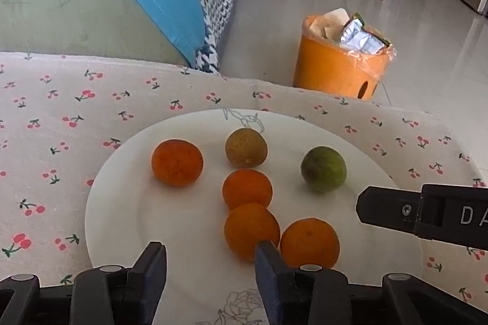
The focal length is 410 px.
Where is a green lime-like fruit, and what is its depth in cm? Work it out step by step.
Location: (324, 168)
Endpoints: (313, 149), (334, 189)
Span in the image = √((334 − 313)² + (189 − 149)²) = 45 px
Actual span ≈ 3.0 cm
Distance from the camera = focal length × actual span ÷ span in the image = 410 × 3.0 ÷ 45 = 27.3 cm
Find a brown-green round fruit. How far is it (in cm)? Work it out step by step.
Location: (246, 149)
Endpoints: (225, 147), (267, 147)
Span in the image = 267 − 225 = 42 px
Actual span ≈ 2.9 cm
Distance from the camera = focal length × actual span ÷ span in the image = 410 × 2.9 ÷ 42 = 28.3 cm
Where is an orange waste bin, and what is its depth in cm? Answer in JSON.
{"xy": [330, 68], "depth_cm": 73.4}
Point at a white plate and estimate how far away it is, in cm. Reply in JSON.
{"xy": [210, 315], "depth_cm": 18.9}
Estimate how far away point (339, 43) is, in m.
0.70
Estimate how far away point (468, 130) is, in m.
1.06
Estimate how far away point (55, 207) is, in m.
0.24
